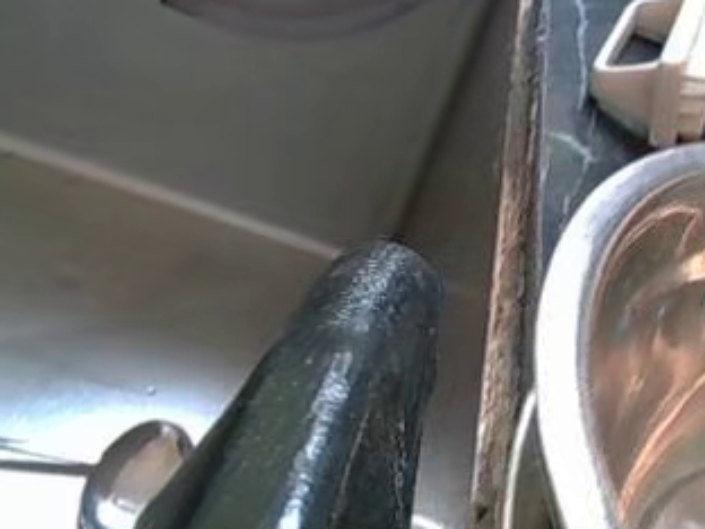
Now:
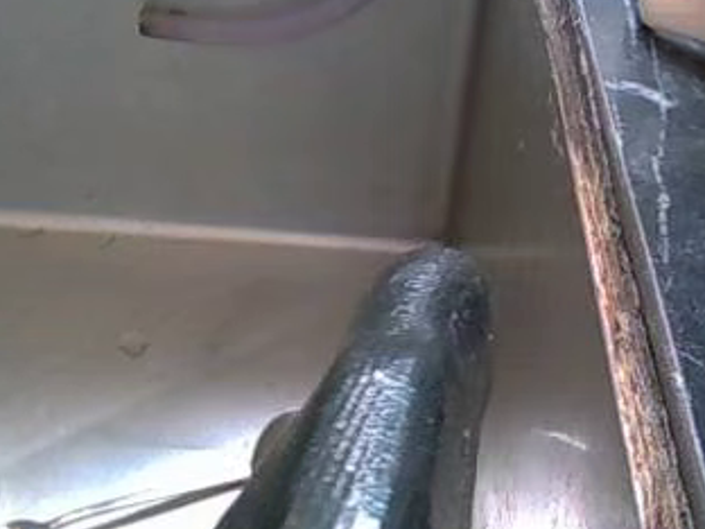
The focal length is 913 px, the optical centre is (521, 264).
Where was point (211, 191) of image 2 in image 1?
[181, 158]
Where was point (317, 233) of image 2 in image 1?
[268, 223]
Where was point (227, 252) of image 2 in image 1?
[180, 218]
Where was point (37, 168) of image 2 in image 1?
[26, 95]
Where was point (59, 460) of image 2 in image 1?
out of view
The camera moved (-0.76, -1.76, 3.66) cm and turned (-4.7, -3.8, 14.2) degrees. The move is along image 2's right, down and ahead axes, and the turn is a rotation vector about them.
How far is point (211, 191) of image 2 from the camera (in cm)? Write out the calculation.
Same point in image 1: (181, 158)
Lens distortion: small
Without the rotation = (181, 158) rotated by (4.7, 3.8, -14.2) degrees = (221, 164)
Disparity in y = 164 - 191 = -27 px
Pixels from centre = 164 - 264 = -100 px
Depth = (focal length · move down - pixels from centre · move ahead) / disparity = (913 · (-1.76) - (-100) · 3.66) / (-27) = (-1606.88 - (-366)) / (-27) = -1240.88 / (-27) = 46.0 cm
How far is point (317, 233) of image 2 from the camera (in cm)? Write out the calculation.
Same point in image 1: (268, 223)
Lens distortion: small
Without the rotation = (268, 223) rotated by (4.7, 3.8, -14.2) degrees = (319, 205)
Disparity in y = 205 - 233 = -28 px
Pixels from centre = 205 - 264 = -59 px
Depth = (focal length · move down - pixels from centre · move ahead) / disparity = (913 · (-1.76) - (-59) · 3.66) / (-28) = (-1606.88 - (-215.94)) / (-28) = -1390.94 / (-28) = 49.7 cm
